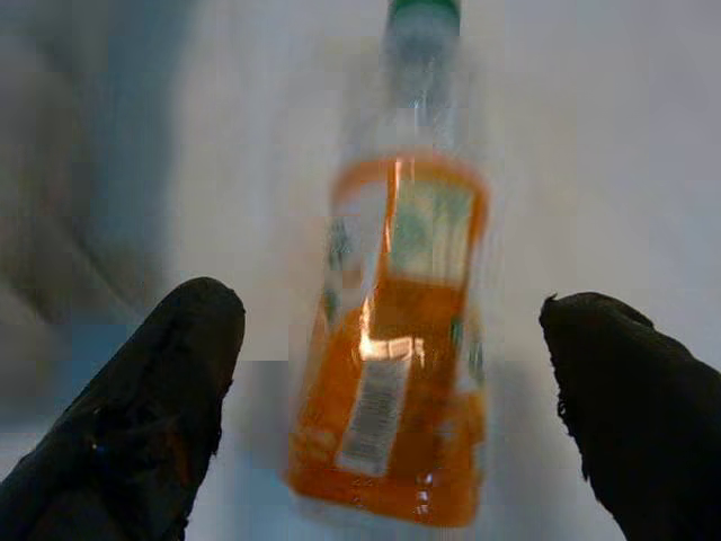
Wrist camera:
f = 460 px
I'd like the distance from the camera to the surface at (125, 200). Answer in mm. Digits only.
180

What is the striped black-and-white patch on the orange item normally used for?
Scanning at a checkout

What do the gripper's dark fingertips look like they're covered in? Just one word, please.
Rubber

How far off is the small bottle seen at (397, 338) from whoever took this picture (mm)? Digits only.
130

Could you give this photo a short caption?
Gripper reaching for a blurry bottle

